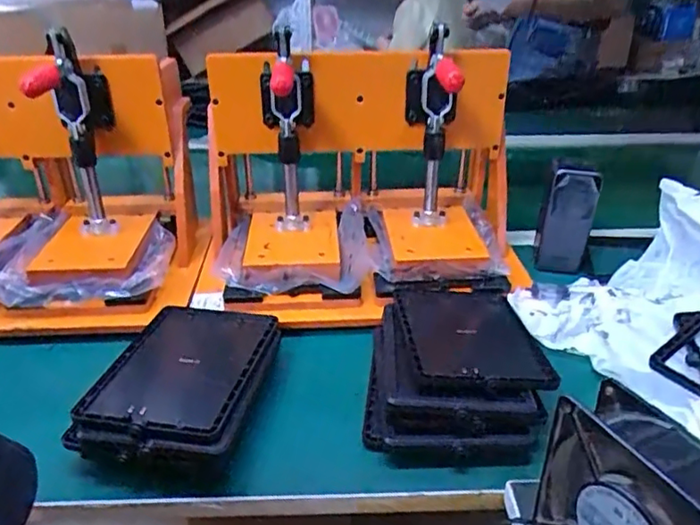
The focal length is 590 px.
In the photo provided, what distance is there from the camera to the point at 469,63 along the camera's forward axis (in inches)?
25.90

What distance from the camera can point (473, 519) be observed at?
1.050 meters

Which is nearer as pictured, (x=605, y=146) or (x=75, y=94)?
(x=75, y=94)

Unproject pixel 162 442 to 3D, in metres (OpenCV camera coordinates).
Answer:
(-0.137, 0.132, 0.431)

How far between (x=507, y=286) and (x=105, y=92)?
0.482 m

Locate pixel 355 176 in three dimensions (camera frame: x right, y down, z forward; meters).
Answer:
(0.007, -0.109, 0.748)

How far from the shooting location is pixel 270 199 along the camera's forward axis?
2.503 feet

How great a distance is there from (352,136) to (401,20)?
1723 mm

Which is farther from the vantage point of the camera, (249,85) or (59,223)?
(59,223)

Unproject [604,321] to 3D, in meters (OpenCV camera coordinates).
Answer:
(0.256, 0.060, 0.594)

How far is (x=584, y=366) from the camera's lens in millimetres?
568

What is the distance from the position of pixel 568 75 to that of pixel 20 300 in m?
1.362

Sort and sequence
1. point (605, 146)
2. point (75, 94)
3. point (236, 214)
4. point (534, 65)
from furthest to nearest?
point (534, 65)
point (605, 146)
point (236, 214)
point (75, 94)

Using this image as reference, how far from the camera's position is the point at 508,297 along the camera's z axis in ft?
2.015

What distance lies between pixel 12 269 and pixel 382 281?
0.386m

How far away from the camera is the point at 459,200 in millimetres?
758

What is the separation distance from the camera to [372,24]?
2.555 meters

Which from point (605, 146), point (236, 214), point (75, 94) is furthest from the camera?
point (605, 146)

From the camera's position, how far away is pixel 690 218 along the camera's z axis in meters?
0.634

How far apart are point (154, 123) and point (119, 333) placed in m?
0.239

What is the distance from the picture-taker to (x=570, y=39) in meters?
1.295

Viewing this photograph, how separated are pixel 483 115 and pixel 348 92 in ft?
0.629

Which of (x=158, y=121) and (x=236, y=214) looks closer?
(x=158, y=121)
